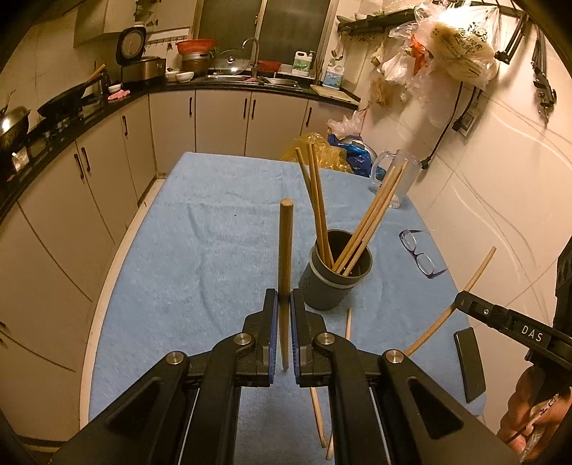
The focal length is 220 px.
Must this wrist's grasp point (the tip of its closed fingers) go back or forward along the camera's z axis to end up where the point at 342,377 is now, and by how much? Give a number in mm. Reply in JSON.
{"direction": "back", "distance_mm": 72}

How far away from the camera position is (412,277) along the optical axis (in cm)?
40.5

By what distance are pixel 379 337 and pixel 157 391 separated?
337mm

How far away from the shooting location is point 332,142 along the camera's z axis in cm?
103.3

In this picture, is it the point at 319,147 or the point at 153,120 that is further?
the point at 153,120

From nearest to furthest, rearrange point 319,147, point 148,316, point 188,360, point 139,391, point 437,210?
point 139,391 < point 188,360 < point 148,316 < point 437,210 < point 319,147

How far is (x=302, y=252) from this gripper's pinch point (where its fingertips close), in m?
0.265

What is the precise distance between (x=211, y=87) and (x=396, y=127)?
3.627 feet

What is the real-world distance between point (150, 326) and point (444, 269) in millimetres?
614

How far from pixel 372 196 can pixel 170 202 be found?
516mm

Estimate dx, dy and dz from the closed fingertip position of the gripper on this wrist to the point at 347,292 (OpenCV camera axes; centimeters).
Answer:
(8.7, 3.9, 15.8)

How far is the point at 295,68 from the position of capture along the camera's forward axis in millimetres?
1446

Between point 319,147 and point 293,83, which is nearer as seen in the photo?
point 319,147

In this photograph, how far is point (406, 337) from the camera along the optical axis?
31.0 cm

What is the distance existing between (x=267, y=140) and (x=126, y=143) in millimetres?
941

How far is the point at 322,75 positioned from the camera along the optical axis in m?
1.414

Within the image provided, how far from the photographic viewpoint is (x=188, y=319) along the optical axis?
0.887 ft

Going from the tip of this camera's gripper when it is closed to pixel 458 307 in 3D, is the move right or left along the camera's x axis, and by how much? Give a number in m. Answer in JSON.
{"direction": "right", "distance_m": 0.167}

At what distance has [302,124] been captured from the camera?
1.338 meters

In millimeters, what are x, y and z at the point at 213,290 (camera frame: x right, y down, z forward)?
(-106, 77, 310)

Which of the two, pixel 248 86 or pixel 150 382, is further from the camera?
pixel 248 86

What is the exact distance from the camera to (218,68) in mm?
1369

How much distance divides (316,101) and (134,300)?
1.426 metres

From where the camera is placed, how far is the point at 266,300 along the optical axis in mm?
108

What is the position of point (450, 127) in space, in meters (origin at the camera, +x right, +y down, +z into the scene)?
(0.572, -0.382, 0.523)

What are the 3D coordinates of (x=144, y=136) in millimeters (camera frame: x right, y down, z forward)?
(-955, -697, 1156)

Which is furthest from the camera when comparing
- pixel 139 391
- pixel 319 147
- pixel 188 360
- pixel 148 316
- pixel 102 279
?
pixel 102 279
